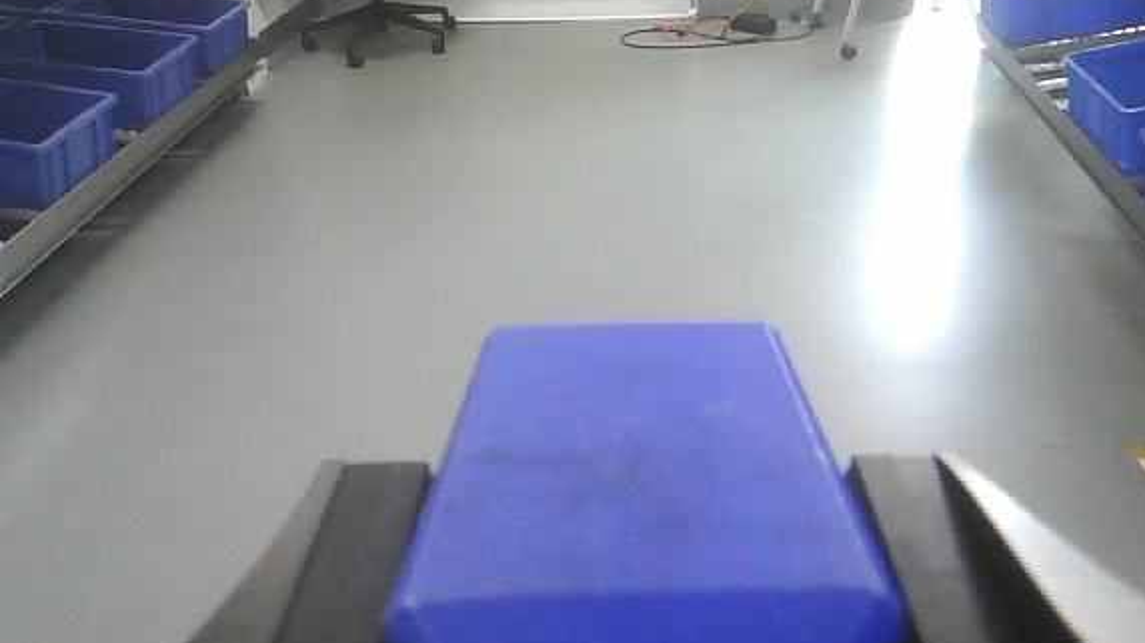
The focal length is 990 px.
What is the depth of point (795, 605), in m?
0.076
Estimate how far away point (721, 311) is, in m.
2.079
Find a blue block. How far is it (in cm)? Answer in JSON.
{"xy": [647, 583], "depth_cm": 7.8}
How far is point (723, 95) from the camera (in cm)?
326.5
